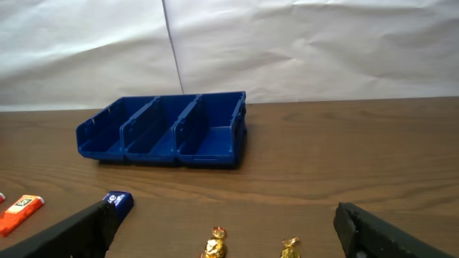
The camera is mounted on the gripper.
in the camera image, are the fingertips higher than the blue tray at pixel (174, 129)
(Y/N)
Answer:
N.
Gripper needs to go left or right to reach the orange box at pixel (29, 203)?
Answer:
To line up with the orange box at pixel (29, 203), the gripper must shift left.
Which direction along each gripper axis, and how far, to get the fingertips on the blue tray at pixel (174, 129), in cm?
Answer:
Using the gripper's own axes, the move from the fingertips to the blue tray at pixel (174, 129) is 9.3 cm left, 10.5 cm down and 26.4 cm forward.
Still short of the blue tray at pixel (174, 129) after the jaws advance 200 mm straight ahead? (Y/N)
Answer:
Y
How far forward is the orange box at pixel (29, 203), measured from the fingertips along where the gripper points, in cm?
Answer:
Moving straight along its axis, the tool tip reaches the level of the orange box at pixel (29, 203) after 18.5 cm.
